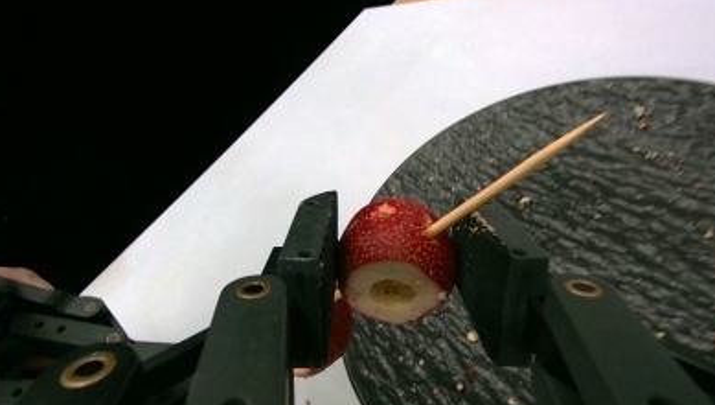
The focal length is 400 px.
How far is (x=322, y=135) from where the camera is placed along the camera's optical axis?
1.266 feet

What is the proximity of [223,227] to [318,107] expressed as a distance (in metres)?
0.16

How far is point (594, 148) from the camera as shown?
19.5cm

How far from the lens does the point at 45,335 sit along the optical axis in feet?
0.55

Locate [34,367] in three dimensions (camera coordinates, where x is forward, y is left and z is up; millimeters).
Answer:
(176, 141, -72)

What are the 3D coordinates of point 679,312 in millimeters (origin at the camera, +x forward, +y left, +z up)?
(137, -113, -39)

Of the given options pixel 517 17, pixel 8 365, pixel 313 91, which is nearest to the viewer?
pixel 8 365

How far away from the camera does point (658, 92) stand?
0.607 ft

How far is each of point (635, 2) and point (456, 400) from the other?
0.28 meters

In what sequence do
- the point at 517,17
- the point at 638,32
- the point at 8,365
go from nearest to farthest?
the point at 8,365, the point at 638,32, the point at 517,17

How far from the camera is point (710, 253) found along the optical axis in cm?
14.1

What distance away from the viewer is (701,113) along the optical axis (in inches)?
6.64

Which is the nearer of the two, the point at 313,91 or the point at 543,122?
the point at 543,122

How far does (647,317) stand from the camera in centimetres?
14.1

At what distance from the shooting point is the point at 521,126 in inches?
8.84

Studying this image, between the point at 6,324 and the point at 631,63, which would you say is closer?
the point at 6,324

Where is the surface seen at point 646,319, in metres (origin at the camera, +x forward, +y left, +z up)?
(0.141, -0.104, -0.042)

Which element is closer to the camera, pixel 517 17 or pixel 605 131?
pixel 605 131

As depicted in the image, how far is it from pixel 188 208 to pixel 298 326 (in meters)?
0.41

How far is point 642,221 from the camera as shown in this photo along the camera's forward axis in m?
0.16

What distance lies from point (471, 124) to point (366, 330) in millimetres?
136

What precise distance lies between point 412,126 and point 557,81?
10.7cm

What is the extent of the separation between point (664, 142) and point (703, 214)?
40 mm
